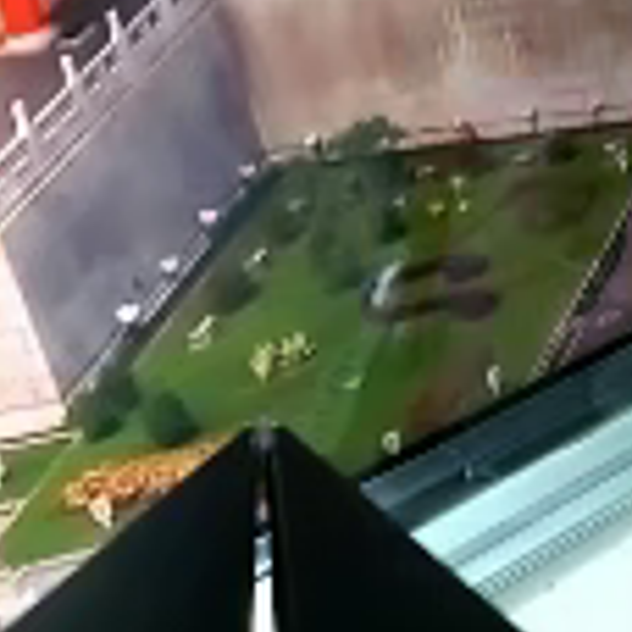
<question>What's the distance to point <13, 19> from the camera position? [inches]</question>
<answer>13.5 in</answer>
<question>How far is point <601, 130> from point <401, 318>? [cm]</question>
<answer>10.6 cm</answer>
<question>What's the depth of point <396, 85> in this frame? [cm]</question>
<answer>42.4 cm</answer>
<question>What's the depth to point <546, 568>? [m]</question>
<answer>0.503 m</answer>
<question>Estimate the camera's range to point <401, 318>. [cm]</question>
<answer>44.6 cm</answer>
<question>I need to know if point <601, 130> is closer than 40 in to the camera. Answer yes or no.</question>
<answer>yes</answer>
